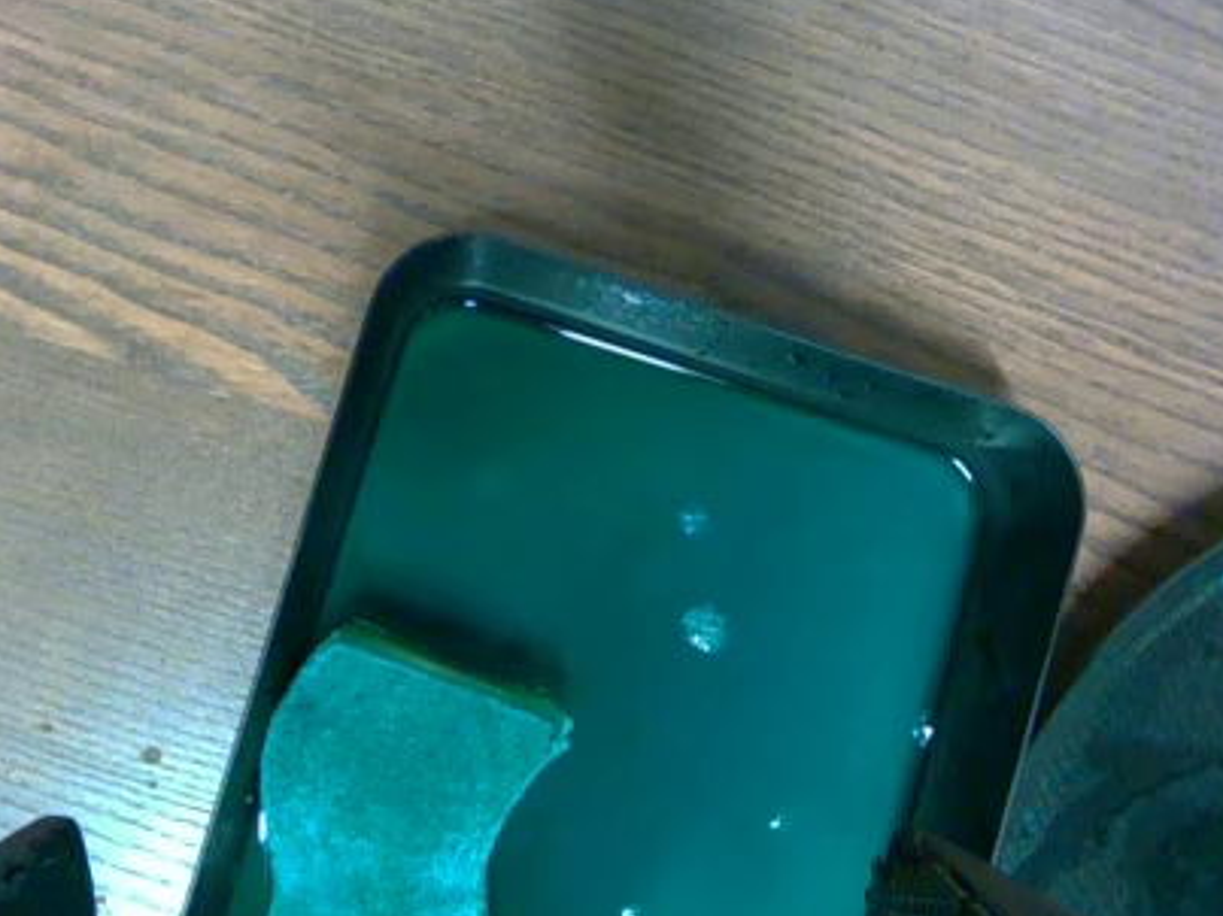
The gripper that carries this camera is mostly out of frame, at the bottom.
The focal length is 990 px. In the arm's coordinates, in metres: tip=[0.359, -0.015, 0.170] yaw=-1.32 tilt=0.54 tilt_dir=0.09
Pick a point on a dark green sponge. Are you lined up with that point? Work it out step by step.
Dark green sponge: at (405, 753)
Spot straight below the gripper: (419, 711)
Error right in the picture ≈ -0.004 m
Error up in the picture ≈ -0.010 m
Picture right, in the arm's axes = (cos(yaw), sin(yaw)) = (cos(-1.32), sin(-1.32)) = (0.248, -0.969)
Picture up, in the arm's axes = (-sin(yaw), cos(yaw)) = (0.969, 0.248)
Move = error right * picture right + error up * picture up = -0.004 * (0.248, -0.969) + (-0.010) * (0.969, 0.248) = (-0.011, 0.001) m
Target = tip + move = (0.359, -0.015) + (-0.011, 0.001) = (0.348, -0.014) m
Length of the move = sqrt((-0.011)^2 + 0.001^2) = 0.011 m
Lined up (within 0.02 m)? 0.011 < 0.02, so yes
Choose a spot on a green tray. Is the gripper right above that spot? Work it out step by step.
Green tray: at (690, 523)
Spot straight below the gripper: (419, 711)
Error right in the picture ≈ 0.077 m
Error up in the picture ≈ 0.050 m
Picture right, in the arm's axes = (cos(yaw), sin(yaw)) = (cos(-1.32), sin(-1.32)) = (0.248, -0.969)
Picture up, in the arm's axes = (-sin(yaw), cos(yaw)) = (0.969, 0.248)
Move = error right * picture right + error up * picture up = 0.077 * (0.248, -0.969) + 0.050 * (0.969, 0.248) = (0.068, -0.062) m
Target = tip + move = (0.359, -0.015) + (0.068, -0.062) = (0.427, -0.077) m
Length of the move = sqrt(0.068^2 + (-0.062)^2) = 0.092 m
Lined up (within 0.02 m)? 0.092 >= 0.02, so no
